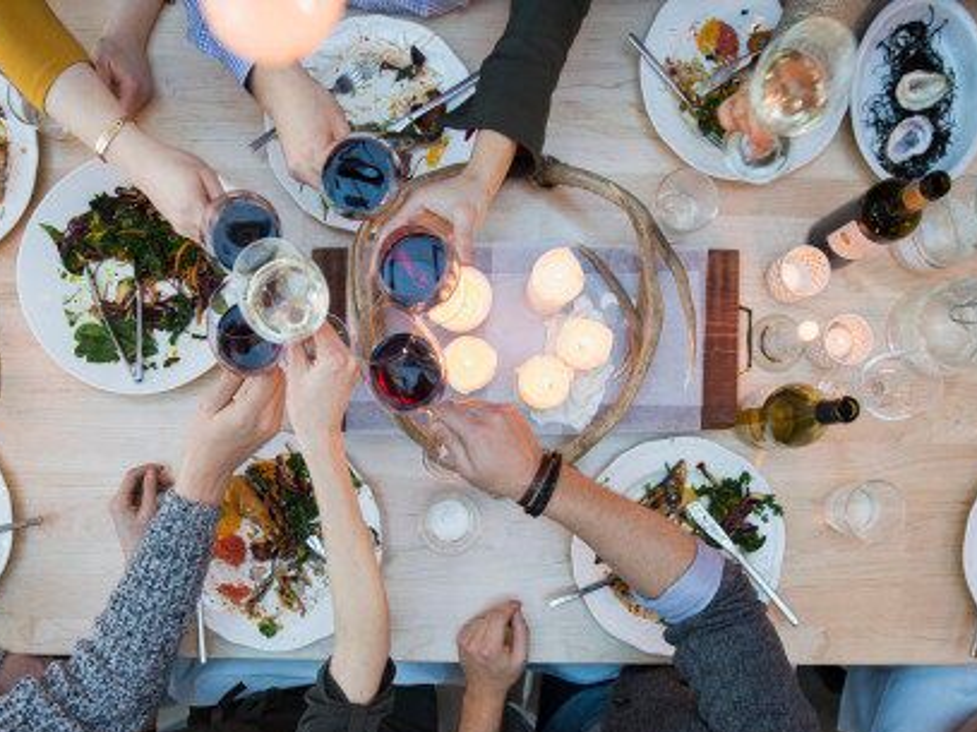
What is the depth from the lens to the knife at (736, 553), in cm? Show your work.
Opposite edges: (688, 503), (799, 621)
True size parallel to the image plane ≈ 28.2 cm
Size in pixels = √((799 − 688)² + (621 − 503)²) = 162 px
Focal length ≈ 920 px
Distance = focal length × true size / size in pixels = 920 × 28.2 / 162 = 160.1 cm
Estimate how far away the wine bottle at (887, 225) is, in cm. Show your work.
Opposite edges: (824, 254), (947, 174)
True size parallel to the image plane ≈ 24.5 cm
Size in pixels = √((947 − 824)² + (254 − 174)²) = 147 px
Distance = focal length × true size / size in pixels = 920 × 24.5 / 147 = 153.3 cm
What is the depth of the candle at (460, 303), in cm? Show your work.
Opposite edges: (484, 273), (442, 329)
True size parallel to the image plane ≈ 11.5 cm
Size in pixels = √((484 − 442)² + (329 − 273)²) = 70 px
Distance = focal length × true size / size in pixels = 920 × 11.5 / 70 = 151.1 cm
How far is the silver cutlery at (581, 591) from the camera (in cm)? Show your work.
Opposite edges: (546, 604), (616, 579)
True size parallel to the image plane ≈ 13.0 cm
Size in pixels = √((616 − 546)² + (604 − 579)²) = 74 px
Distance = focal length × true size / size in pixels = 920 × 13.0 / 74 = 161.6 cm
